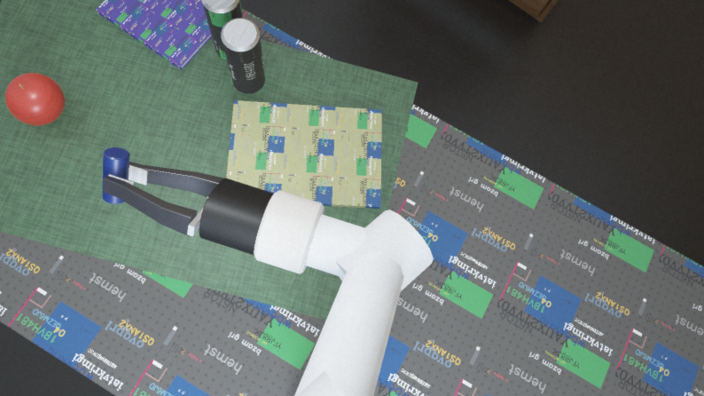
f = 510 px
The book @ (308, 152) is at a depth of 31.0 inches.
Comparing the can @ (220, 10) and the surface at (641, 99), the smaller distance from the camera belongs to the can @ (220, 10).
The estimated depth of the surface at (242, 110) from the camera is 31.3 inches.
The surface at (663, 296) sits 31.5 inches from the camera.
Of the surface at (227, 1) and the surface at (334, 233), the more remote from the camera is the surface at (227, 1).
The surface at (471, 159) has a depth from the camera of 32.5 inches.
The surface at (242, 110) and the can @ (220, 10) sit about 6.1 inches from each other.
